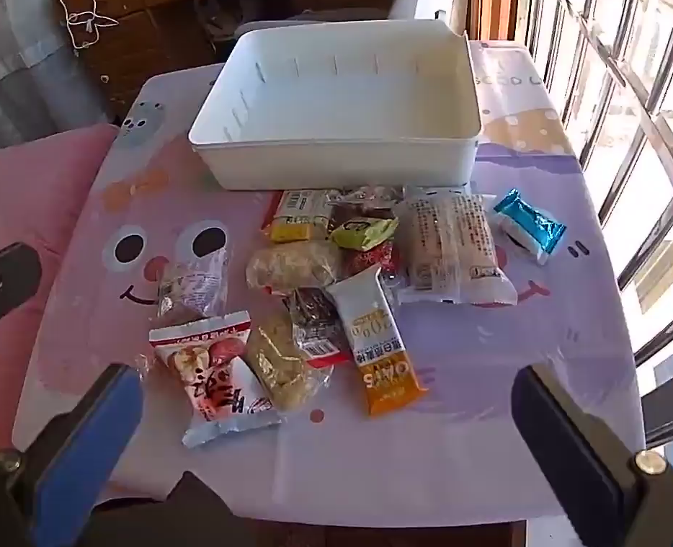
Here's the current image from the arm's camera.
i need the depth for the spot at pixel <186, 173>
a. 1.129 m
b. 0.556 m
b.
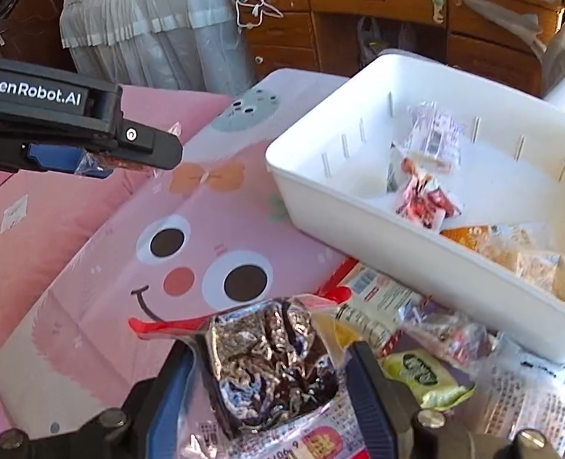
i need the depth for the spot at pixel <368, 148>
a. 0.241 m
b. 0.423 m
b.
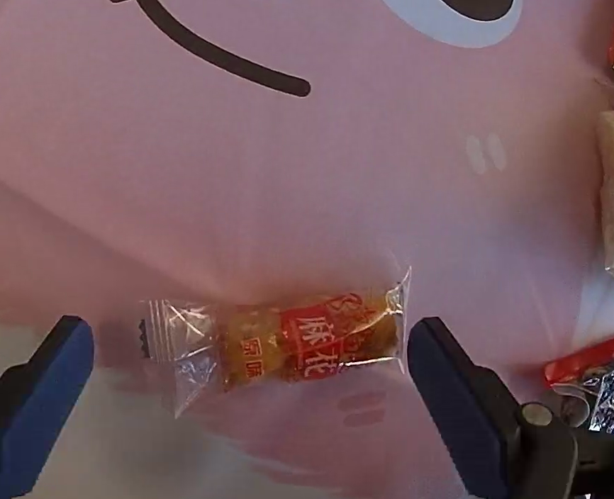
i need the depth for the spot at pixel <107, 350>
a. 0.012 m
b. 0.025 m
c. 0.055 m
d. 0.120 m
d.
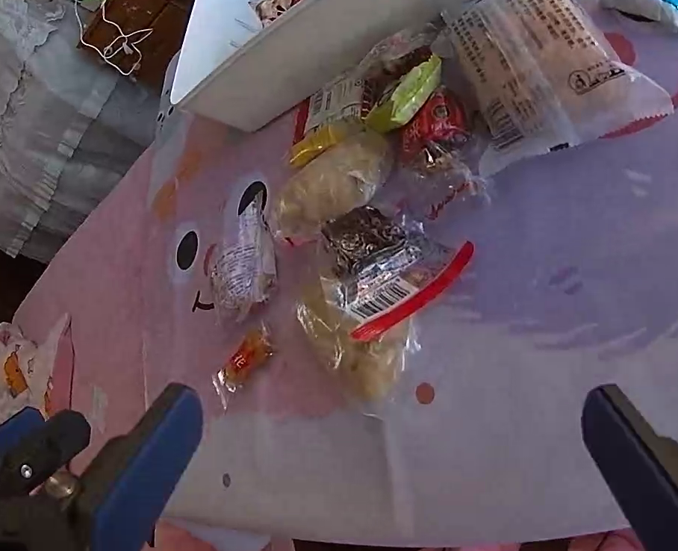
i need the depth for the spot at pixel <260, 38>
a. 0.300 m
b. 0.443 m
a.
